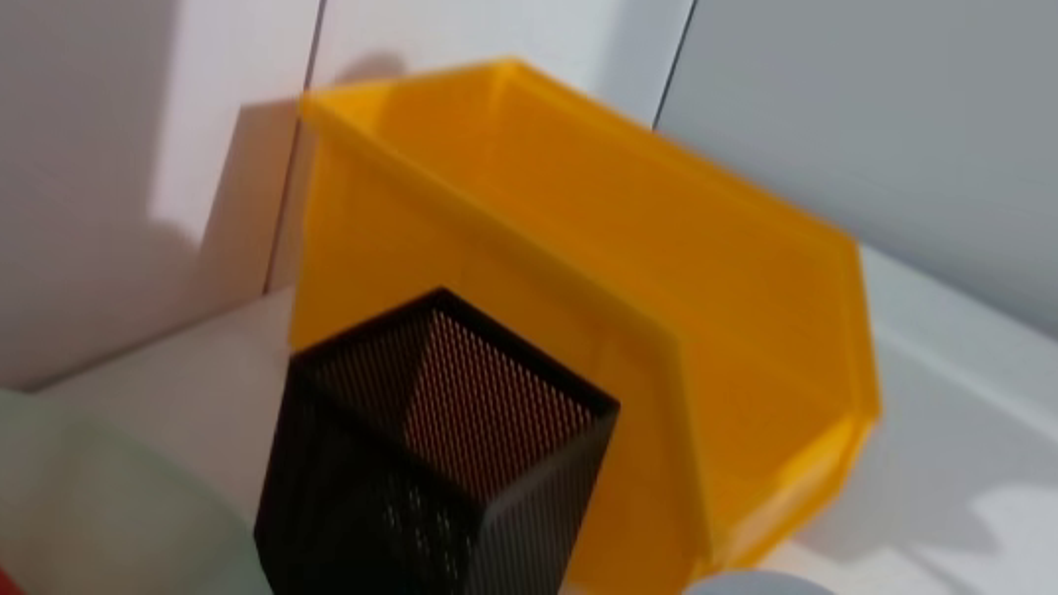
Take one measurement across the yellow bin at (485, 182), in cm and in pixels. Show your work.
True size ≈ 24.4 cm
Edge pixels: (309, 196), (843, 480)
Size in the image = √((843 - 309)² + (480 - 196)²) = 605 px
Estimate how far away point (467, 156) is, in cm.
57.8
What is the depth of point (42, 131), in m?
0.422
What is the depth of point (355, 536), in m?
0.336
